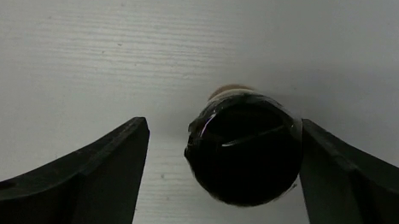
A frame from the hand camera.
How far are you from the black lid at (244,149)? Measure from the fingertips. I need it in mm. Approximately 35 mm.
